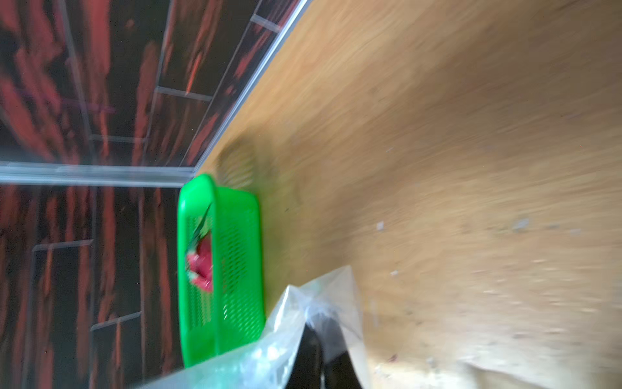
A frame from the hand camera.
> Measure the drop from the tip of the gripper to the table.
The drop is 14.0 cm.
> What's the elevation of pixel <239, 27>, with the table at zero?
It's 5.0 cm up.
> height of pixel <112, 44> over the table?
Its height is 21.1 cm.
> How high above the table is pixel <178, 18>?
Its height is 13.6 cm.
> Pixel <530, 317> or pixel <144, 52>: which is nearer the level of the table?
It's pixel <530, 317>.
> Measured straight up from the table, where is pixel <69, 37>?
Its height is 25.9 cm.
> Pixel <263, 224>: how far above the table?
It's 0.0 cm up.
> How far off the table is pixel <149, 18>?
It's 17.1 cm up.
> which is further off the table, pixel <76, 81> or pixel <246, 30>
It's pixel <76, 81>.
